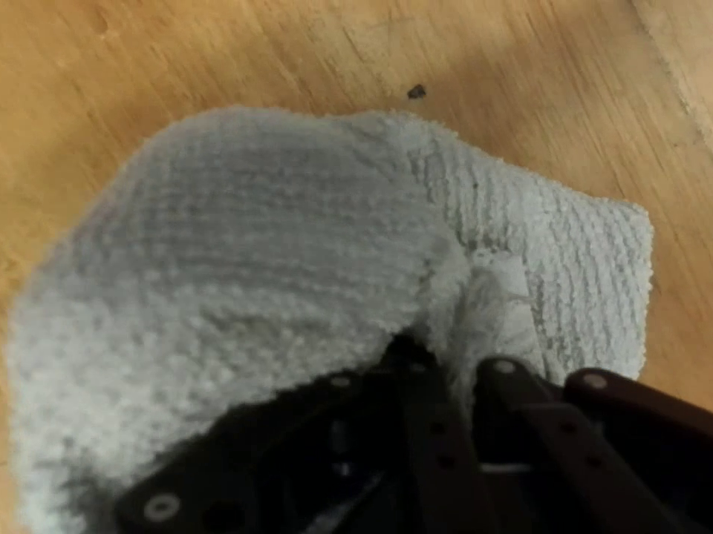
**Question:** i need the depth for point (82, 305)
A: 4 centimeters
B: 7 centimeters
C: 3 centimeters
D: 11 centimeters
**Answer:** D

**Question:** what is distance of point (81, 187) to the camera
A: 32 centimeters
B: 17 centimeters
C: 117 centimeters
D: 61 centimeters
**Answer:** B

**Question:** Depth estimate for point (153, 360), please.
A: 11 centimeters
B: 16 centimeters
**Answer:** A

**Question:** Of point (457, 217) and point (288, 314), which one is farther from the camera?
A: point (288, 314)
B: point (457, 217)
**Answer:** B

